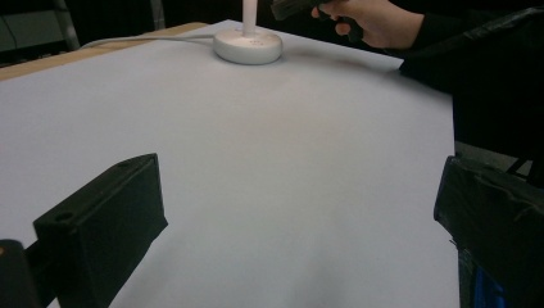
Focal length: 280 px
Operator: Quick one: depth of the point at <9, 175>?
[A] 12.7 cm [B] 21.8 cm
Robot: [B]
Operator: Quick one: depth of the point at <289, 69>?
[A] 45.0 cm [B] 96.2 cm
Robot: [A]
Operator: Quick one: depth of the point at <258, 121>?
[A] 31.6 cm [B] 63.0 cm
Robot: [A]
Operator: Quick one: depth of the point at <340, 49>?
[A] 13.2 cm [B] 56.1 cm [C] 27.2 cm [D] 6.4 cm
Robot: [B]
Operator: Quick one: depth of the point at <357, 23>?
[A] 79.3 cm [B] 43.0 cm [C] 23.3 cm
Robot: [B]
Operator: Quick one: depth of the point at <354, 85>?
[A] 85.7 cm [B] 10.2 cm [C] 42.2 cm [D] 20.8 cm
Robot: [C]
